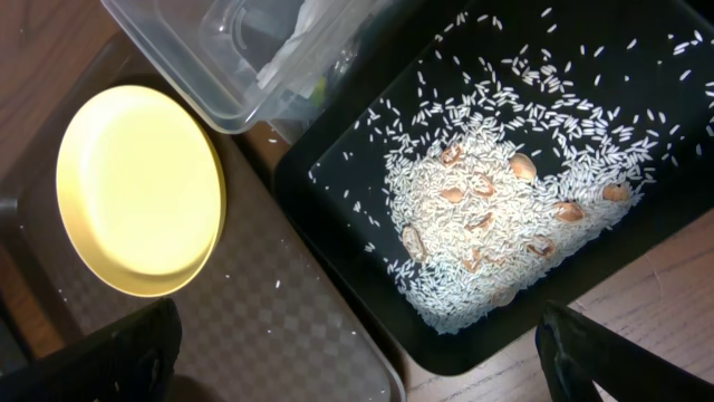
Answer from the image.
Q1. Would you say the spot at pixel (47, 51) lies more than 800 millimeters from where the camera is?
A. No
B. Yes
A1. A

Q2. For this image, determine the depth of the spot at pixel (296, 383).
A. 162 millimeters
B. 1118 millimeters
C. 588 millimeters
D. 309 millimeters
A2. D

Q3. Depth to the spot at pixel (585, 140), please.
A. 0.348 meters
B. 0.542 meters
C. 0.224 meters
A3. C

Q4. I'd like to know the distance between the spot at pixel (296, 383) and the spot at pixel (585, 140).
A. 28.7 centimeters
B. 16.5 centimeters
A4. A

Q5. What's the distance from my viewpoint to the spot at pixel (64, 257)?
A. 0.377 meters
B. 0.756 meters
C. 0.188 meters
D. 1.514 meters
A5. A

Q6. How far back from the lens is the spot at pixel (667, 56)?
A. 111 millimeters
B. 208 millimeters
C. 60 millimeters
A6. B

